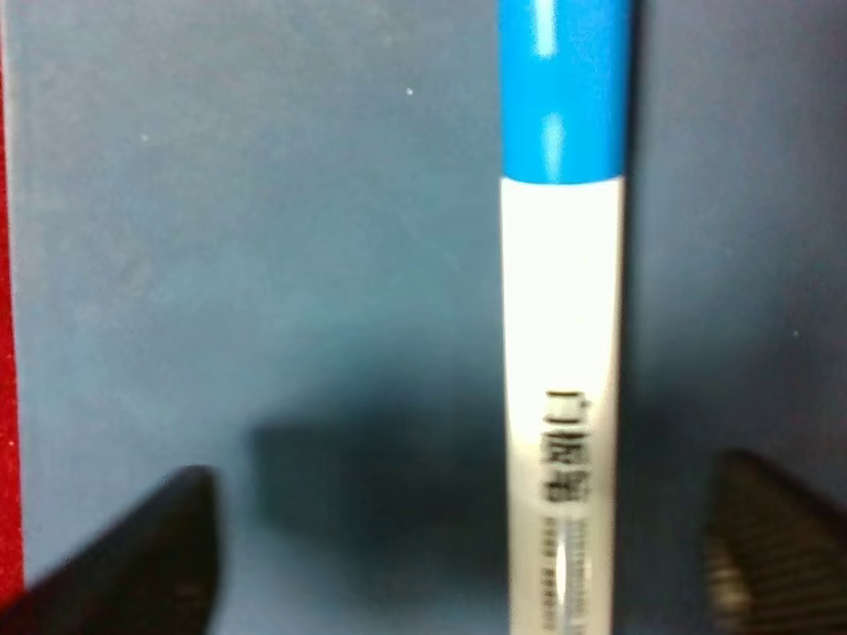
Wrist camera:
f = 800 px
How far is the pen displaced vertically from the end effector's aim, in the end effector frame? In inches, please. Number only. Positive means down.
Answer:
-1.3
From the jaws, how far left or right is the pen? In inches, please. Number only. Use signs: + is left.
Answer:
-0.6
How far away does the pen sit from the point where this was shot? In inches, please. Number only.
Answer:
4.4
